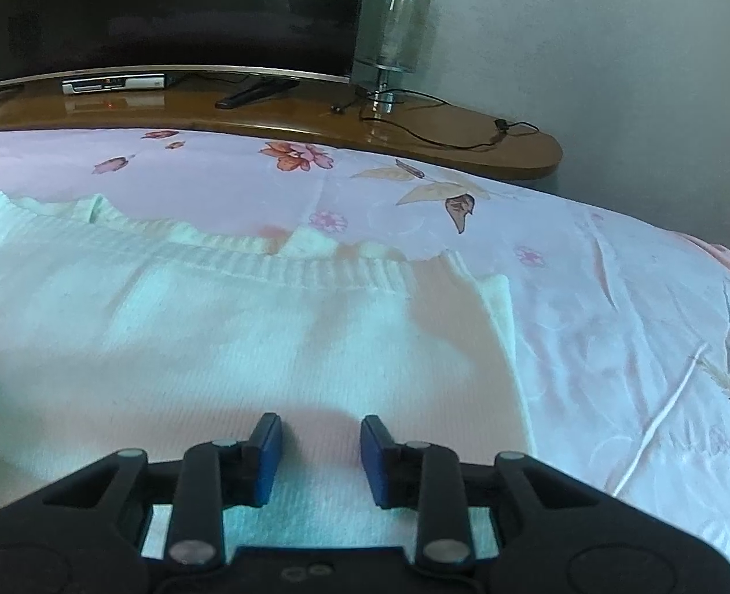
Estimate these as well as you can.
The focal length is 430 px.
Prompt: Find the distance between the spot at (x=594, y=125) and the camera. (Unit: centimetres)
Response: That's 97.3 cm.

Prompt: Give me the depth of the spot at (x=16, y=365). (Unit: centimetres)
Response: 14.5 cm from the camera.

Prompt: What's the spatial distance between the spot at (x=64, y=452) and the spot at (x=555, y=252) (centimetres)?
Response: It's about 35.2 cm.

